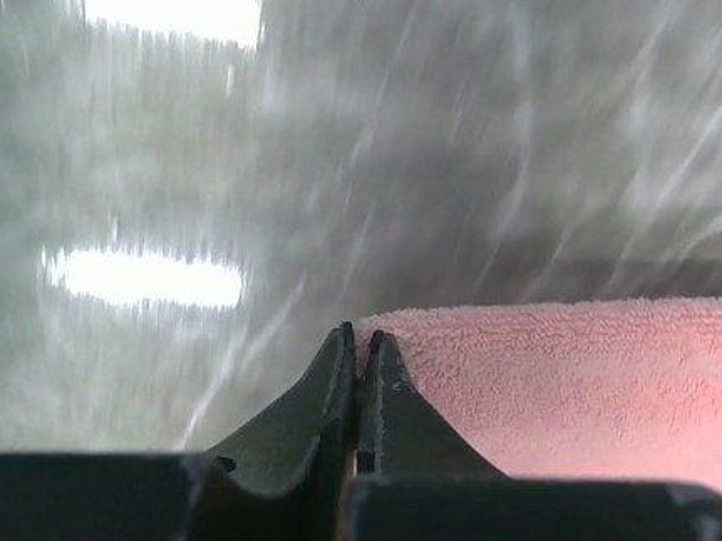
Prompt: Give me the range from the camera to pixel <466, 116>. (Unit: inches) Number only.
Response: 6.8

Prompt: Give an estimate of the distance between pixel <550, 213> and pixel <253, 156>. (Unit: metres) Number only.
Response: 0.084

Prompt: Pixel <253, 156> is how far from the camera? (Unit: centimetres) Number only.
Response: 17.4

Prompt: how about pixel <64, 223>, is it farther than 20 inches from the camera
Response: No

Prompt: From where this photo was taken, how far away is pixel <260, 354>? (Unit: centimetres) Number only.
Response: 19.4

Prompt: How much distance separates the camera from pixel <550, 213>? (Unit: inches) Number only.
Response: 7.3

